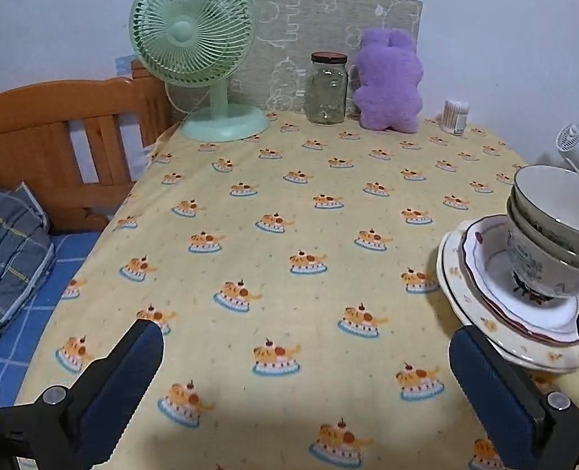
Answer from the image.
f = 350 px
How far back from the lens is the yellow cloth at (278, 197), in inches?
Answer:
~17.6 in.
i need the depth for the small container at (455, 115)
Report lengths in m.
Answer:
~0.638 m.
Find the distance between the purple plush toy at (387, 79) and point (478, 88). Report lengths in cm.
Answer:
~27.9 cm.
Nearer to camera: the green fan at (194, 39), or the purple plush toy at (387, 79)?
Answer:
The green fan.
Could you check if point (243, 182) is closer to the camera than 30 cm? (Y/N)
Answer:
N.
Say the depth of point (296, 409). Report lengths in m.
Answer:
~0.228 m.
